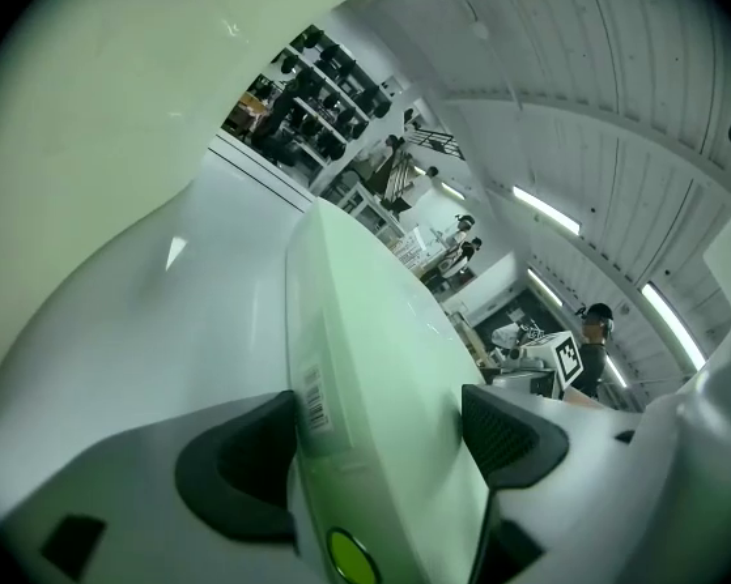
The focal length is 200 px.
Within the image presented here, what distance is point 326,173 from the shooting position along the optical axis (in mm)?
2731

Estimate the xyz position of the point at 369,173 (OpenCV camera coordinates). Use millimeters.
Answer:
(53, -2189, 3319)

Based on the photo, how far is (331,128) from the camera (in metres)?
2.110

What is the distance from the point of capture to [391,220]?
2.189 metres

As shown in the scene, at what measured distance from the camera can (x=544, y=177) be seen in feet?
6.369

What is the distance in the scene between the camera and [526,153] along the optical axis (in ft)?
6.376

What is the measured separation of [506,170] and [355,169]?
8.922 ft

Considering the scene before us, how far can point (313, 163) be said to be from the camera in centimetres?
292.3

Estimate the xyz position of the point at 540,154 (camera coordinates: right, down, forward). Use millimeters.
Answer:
(2246, -1815, 1705)

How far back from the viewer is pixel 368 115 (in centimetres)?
215.0

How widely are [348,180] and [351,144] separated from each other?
0.648 meters

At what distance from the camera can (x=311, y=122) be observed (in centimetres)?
198.8

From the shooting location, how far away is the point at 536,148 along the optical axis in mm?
1682

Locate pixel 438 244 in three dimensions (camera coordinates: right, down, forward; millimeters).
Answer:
(172, -112, 442)
